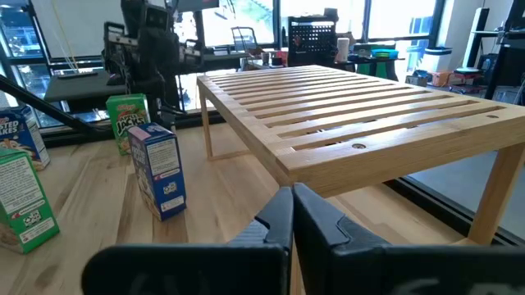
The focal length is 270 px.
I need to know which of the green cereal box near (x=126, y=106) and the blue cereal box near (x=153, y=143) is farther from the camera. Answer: the green cereal box
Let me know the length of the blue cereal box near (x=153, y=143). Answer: approx. 13.4 cm
